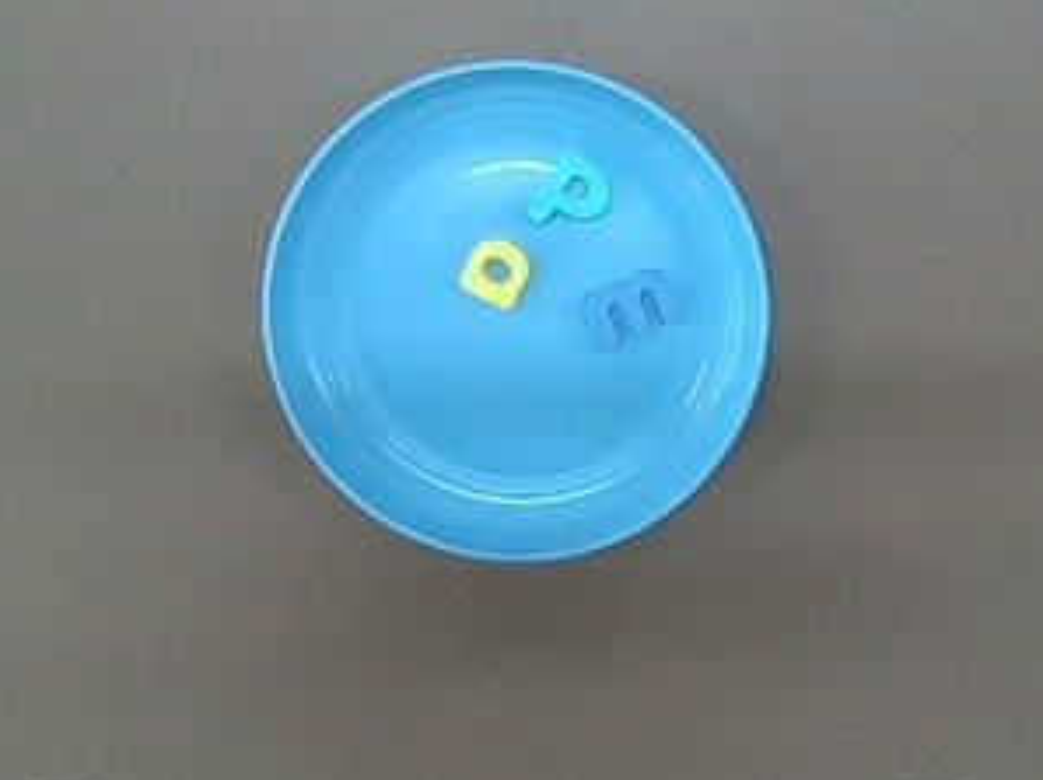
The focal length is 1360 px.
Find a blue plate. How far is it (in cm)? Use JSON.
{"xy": [519, 295], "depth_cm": 54.7}
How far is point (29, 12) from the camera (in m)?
0.540
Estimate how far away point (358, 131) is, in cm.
52.1
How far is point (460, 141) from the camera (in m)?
0.537
